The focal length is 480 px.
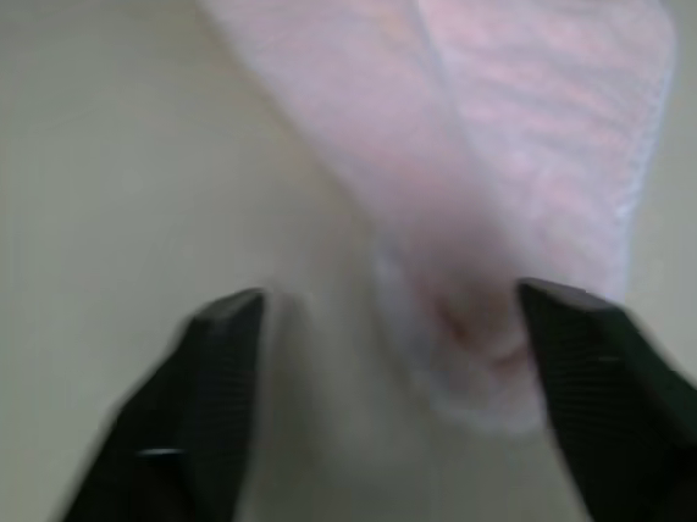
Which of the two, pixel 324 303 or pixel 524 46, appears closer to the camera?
pixel 324 303

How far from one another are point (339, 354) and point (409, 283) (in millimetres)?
26

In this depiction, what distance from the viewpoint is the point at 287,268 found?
0.402 feet

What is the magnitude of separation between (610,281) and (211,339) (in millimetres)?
107

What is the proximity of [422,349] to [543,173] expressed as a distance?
64 millimetres

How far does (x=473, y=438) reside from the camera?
106 millimetres

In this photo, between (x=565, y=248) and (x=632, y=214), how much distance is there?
0.038m

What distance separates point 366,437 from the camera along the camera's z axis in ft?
0.344

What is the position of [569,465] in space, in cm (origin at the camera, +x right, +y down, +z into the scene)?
(3.7, 3.4, 7.8)

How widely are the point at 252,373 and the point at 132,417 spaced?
0.089 feet

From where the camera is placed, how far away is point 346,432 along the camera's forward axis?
10.4 centimetres

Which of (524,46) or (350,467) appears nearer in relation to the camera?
(350,467)

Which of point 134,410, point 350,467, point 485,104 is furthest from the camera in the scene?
point 485,104

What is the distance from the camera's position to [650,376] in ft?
0.215

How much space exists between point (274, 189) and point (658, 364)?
0.097 metres

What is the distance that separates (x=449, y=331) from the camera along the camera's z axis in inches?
4.68

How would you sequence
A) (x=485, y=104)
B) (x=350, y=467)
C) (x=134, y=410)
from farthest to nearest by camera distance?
(x=485, y=104) > (x=350, y=467) > (x=134, y=410)

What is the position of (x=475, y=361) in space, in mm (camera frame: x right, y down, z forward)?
(31, 24, 116)

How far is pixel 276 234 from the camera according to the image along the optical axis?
0.127 metres

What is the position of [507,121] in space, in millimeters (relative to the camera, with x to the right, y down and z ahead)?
(47, -42, 144)

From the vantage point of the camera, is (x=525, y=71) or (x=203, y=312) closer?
(x=203, y=312)

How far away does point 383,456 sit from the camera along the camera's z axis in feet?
0.338

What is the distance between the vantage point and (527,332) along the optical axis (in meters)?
0.096
